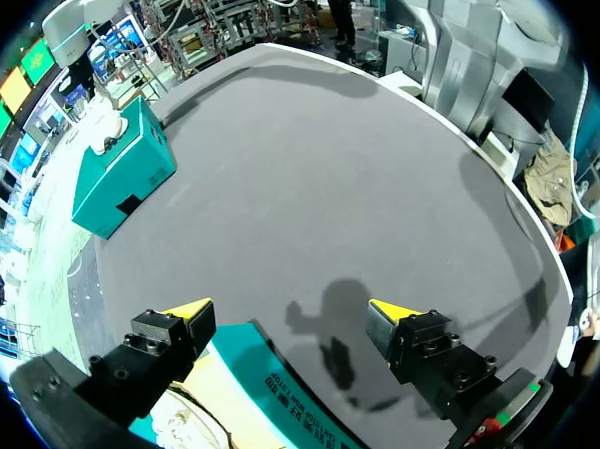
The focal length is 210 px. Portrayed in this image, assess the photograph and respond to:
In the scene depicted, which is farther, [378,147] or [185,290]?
[378,147]

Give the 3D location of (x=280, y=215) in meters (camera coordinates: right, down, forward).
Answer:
(-0.033, -0.016, 0.364)

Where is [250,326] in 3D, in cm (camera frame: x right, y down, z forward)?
(-7.3, 15.0, 28.2)

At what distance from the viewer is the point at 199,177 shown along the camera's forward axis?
429mm

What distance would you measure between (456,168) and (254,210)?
1.414 ft

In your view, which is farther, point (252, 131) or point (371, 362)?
point (252, 131)

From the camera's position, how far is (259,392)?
15.9 cm

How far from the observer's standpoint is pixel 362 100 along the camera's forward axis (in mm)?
470

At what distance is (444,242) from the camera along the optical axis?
0.304 m

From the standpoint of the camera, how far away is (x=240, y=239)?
1.168ft

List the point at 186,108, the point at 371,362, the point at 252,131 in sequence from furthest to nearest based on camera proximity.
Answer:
the point at 186,108
the point at 252,131
the point at 371,362

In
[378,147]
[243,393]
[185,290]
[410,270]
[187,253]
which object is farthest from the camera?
[378,147]

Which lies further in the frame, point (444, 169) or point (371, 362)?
point (444, 169)

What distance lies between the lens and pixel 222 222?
37.4 centimetres

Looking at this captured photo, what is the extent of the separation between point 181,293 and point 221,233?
0.137 m

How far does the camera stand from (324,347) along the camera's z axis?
27.1 centimetres

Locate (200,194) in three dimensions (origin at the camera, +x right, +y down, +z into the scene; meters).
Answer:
(-0.208, -0.064, 0.409)

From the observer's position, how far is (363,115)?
443 mm

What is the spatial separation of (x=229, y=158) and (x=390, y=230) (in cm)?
35.9

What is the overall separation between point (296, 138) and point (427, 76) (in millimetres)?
704

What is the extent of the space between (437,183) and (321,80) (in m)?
0.450

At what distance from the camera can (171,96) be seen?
67.2 cm

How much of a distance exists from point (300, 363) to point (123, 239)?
496mm
